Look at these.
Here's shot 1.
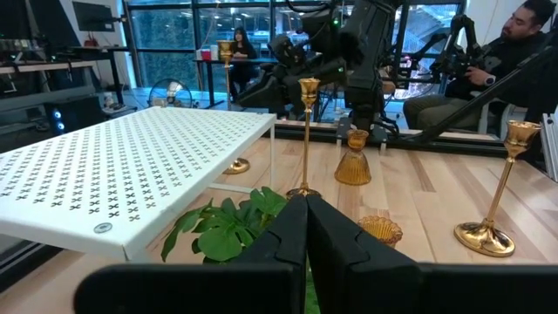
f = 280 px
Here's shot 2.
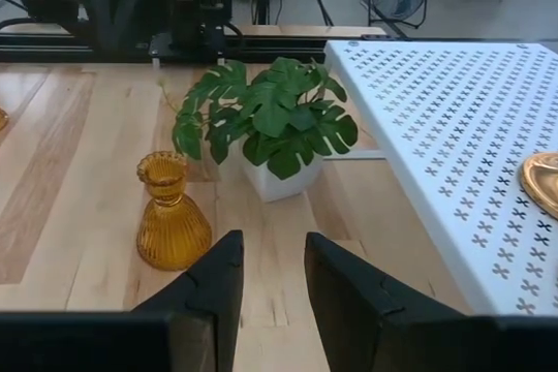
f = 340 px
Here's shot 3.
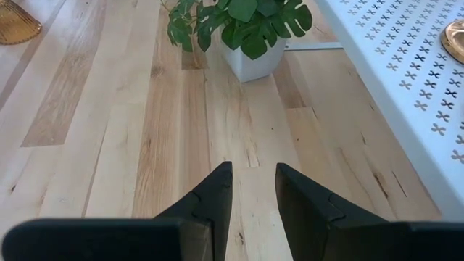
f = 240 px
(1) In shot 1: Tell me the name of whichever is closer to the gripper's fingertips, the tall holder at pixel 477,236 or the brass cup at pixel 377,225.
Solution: The brass cup.
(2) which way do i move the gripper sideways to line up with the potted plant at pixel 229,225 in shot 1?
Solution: Left.
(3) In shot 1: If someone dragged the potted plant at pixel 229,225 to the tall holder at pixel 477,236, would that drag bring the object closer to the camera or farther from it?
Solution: Farther.
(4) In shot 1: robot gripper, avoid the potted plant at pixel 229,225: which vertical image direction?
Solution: Up.
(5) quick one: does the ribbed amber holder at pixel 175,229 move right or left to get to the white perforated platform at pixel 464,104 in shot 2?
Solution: Right.
